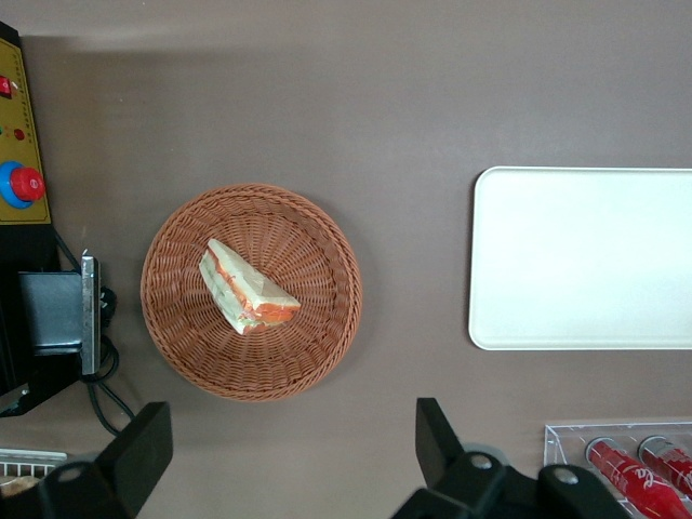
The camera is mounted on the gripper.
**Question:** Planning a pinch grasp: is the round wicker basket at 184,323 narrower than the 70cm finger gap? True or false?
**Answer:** true

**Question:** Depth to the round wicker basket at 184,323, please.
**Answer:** 59.1cm

